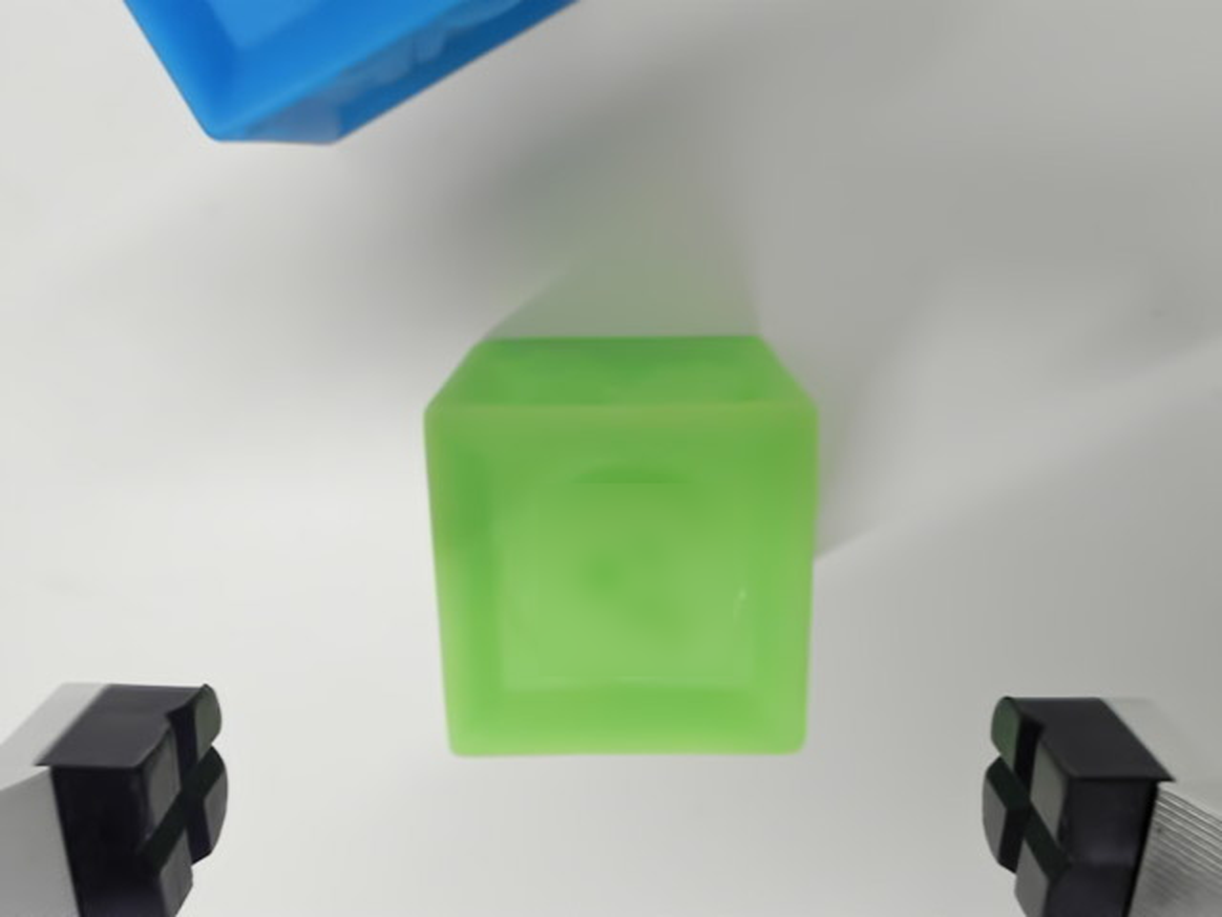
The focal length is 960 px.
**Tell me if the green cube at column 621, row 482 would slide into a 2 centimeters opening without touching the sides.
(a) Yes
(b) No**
(b)

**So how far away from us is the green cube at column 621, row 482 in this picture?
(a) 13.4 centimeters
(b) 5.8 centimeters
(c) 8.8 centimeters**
(a)

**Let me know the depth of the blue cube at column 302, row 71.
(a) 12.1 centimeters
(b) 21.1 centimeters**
(a)

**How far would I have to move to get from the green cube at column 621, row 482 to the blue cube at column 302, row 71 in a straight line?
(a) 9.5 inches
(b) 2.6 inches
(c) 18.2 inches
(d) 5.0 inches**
(b)

